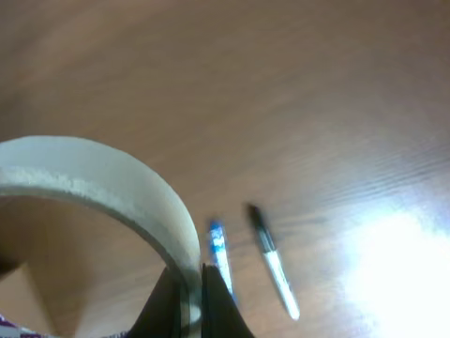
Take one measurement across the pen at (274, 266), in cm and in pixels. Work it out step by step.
True size ≈ 14.4 cm
Edges: (250, 204), (296, 319)
Size in pixels = √((296 - 250)² + (319 - 204)²) = 124 px
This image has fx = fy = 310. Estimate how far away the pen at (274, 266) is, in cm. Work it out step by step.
Distance from the camera = focal length × true size / size in pixels = 310 × 14.4 / 124 = 36.0 cm
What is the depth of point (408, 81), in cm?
29.3
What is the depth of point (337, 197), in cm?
31.7
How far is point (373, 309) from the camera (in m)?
0.333
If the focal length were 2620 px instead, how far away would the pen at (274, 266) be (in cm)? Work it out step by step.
Distance from the camera = focal length × true size / size in pixels = 2620 × 14.4 / 124 = 304.3 cm
